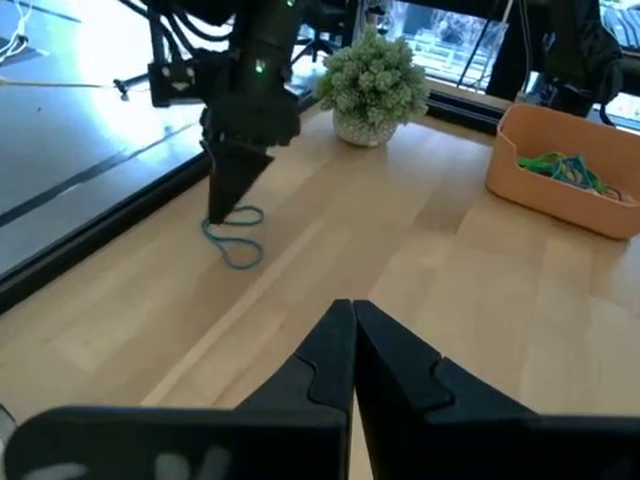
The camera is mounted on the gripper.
1. Estimate how far the spot at pixel (363, 164) lies from the spot at pixel (339, 86) in the physical scene. I need it in inches. Round it. Just the number.
4
2. Can you tell how far the spot at pixel (363, 164) is from the camera in inches? Round it. Just the number.
23
3. What's the distance from my viewpoint to the spot at pixel (504, 276) in inches? Round it. Just the number.
17
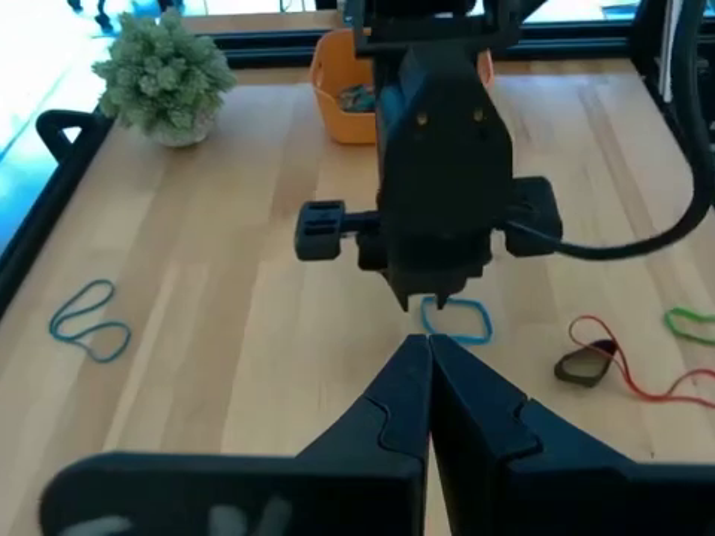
4. Estimate how far the spot at pixel (411, 364) lies from the spot at pixel (285, 255) in the physical scene. I need it in inches. Round it. Just the number.
16
5. Can you tell how far the spot at pixel (615, 206) is from the camera in inches? Round it. Just the number.
20
6. What's the distance from my viewpoint to the spot at pixel (411, 364) in inches? Round it. Just the number.
3
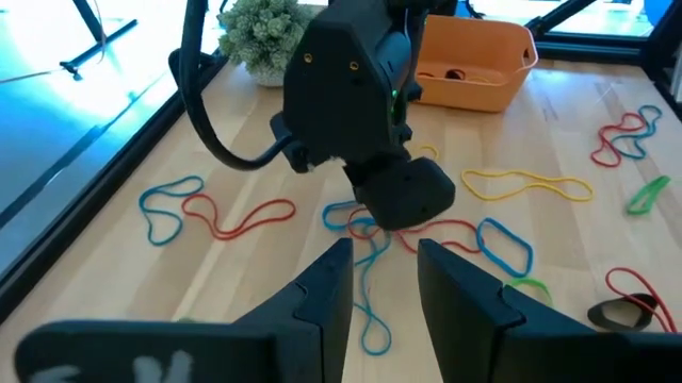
7. Estimate how far the spot at pixel (515, 170) lies from the spot at pixel (437, 151) in the physical scene. I need it in inches. Round it. Just the number.
4
8. Can you tell how far the spot at pixel (515, 170) is from the camera in inches? Round it. Just the number.
17
9. What's the distance from my viewpoint to the spot at pixel (17, 214) in inches? Round it. Just the number.
59
